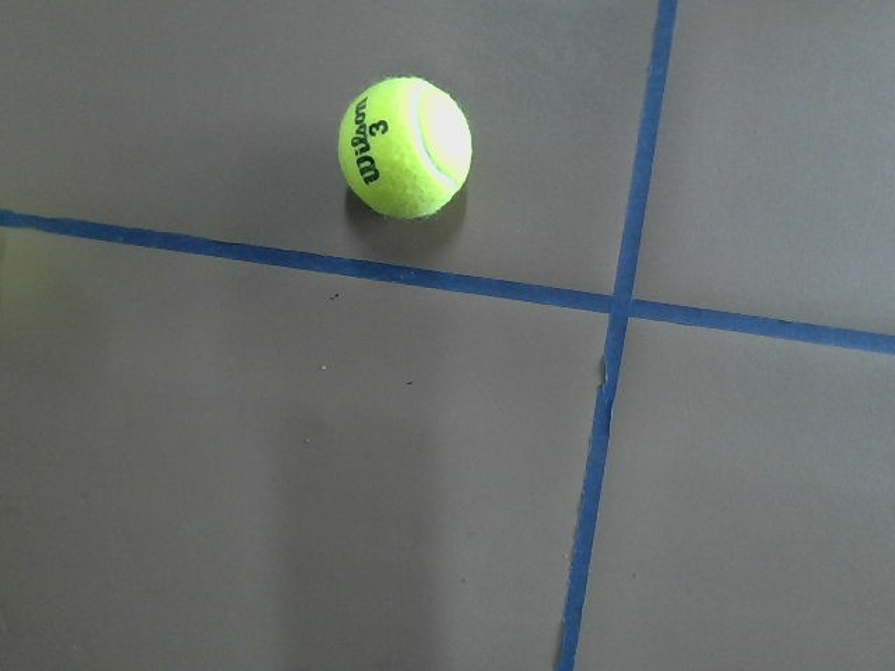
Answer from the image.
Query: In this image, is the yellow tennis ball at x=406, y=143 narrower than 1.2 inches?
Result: no
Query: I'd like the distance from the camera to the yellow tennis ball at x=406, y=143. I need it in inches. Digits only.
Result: 11.7
